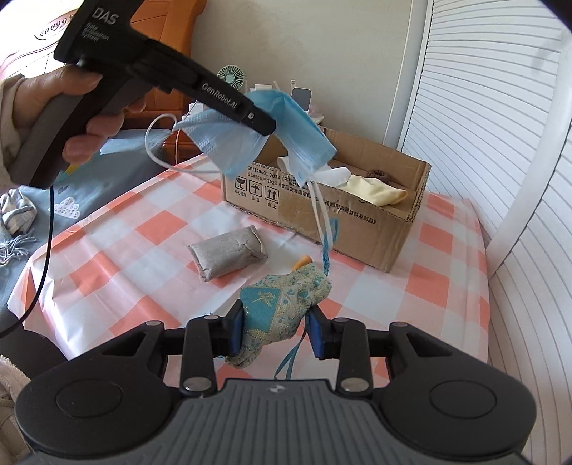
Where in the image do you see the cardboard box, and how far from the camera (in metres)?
(358, 222), 0.273 metres

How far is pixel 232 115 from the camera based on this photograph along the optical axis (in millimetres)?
153

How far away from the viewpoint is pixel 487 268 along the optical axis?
34.8 centimetres

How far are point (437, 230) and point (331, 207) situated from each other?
8.36 inches

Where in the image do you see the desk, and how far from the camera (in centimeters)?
(125, 258), 28.3 centimeters

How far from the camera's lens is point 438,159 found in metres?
0.639

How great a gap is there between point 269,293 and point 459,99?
2.383ft

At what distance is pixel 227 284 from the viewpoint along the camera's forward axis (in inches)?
10.53

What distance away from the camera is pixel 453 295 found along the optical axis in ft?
0.883

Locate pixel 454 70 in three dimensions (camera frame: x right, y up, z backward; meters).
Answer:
(0.490, 0.486, -0.501)

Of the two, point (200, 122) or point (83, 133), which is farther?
point (200, 122)

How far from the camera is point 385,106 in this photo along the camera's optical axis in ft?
2.981

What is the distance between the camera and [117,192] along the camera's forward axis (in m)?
0.581

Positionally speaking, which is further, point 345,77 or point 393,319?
point 345,77

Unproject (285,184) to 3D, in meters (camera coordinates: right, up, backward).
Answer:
(0.008, 0.069, -0.298)

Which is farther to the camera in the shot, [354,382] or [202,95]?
[202,95]

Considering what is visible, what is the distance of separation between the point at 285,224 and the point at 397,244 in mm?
139

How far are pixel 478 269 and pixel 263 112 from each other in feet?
1.169

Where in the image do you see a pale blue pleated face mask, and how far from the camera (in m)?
(286,125), 0.209 m

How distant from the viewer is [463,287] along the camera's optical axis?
0.919 feet
